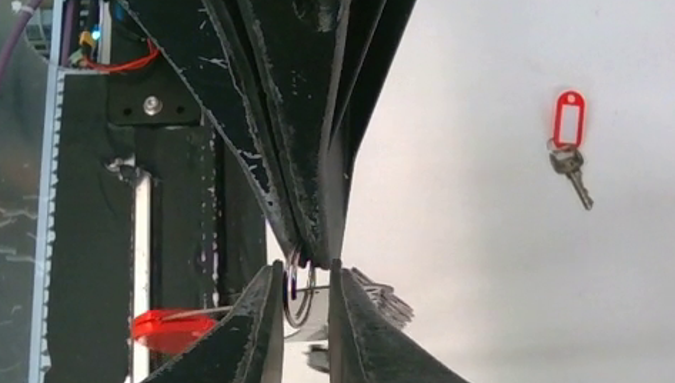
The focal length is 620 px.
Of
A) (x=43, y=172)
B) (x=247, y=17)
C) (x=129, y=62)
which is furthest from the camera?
(x=129, y=62)

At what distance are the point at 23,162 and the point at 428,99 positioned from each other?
31.6cm

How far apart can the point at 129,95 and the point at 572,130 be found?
351 mm

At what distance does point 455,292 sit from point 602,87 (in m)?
0.219

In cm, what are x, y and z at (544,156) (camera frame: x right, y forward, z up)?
(16.4, 49.7, 2.8)

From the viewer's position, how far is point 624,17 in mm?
547

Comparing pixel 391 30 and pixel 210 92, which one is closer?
pixel 210 92

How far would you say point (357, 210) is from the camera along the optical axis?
468mm

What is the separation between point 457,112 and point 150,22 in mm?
417

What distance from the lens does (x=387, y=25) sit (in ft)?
0.504

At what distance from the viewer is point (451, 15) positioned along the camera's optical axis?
53.1 centimetres

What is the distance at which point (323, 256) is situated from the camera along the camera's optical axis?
0.504ft

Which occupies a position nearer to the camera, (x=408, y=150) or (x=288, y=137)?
(x=288, y=137)

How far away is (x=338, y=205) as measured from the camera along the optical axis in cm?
15.4

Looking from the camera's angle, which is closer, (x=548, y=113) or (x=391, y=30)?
(x=391, y=30)

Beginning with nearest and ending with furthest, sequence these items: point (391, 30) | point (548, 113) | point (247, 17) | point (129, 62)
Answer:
point (247, 17), point (391, 30), point (129, 62), point (548, 113)

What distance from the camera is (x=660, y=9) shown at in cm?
55.4

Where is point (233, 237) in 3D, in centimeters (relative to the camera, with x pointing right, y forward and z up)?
(-7.8, 45.4, -3.5)

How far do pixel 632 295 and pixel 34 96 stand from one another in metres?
0.479

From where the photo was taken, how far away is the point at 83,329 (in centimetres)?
41.3

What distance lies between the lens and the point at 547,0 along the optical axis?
0.545 meters

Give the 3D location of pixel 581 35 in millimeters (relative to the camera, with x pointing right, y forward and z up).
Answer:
(208, 537, 133)

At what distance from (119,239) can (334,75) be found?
1.193 feet
